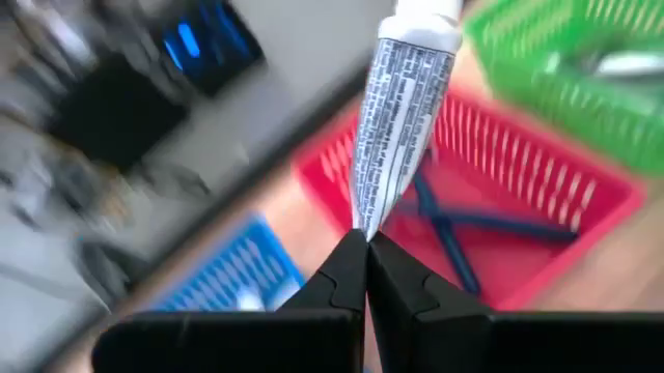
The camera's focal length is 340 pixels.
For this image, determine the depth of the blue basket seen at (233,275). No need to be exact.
233 millimeters
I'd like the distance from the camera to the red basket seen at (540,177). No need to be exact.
185 millimeters
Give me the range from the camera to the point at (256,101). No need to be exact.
2129 millimeters
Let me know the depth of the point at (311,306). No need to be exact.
61 millimeters
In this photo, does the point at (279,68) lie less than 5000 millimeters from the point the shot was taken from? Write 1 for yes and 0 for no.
1
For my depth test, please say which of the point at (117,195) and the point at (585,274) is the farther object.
the point at (117,195)
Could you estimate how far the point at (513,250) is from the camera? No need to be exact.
198 millimeters
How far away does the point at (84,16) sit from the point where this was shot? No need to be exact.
1764 millimeters
